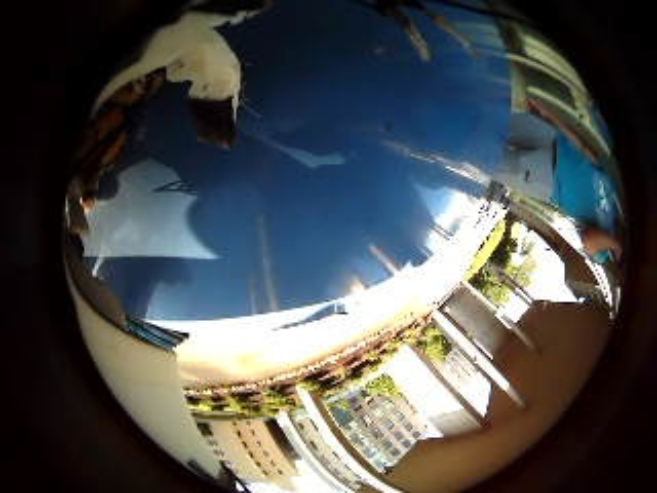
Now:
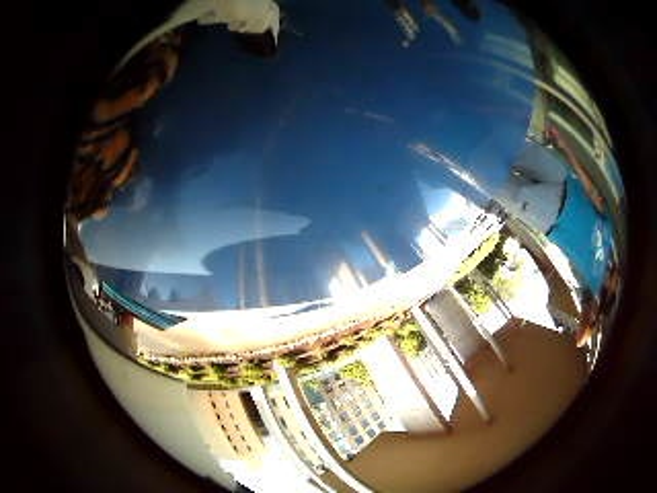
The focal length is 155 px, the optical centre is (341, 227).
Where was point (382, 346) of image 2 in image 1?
[407, 355]
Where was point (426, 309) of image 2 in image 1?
[445, 310]
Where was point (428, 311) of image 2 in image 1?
[447, 312]
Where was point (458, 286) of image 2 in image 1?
[474, 282]
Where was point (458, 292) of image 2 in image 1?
[475, 288]
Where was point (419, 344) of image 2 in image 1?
[444, 347]
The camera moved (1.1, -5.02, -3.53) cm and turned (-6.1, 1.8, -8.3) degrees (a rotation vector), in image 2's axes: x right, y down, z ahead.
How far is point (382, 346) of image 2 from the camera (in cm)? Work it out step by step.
Match in image 1: (407, 355)
Lens distortion: too large to triangulate
Depth by eye ~ 557.4 cm
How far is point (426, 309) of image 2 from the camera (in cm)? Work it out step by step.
Match in image 1: (445, 310)
Lens distortion: too large to triangulate
Depth by eye ~ 697.9 cm
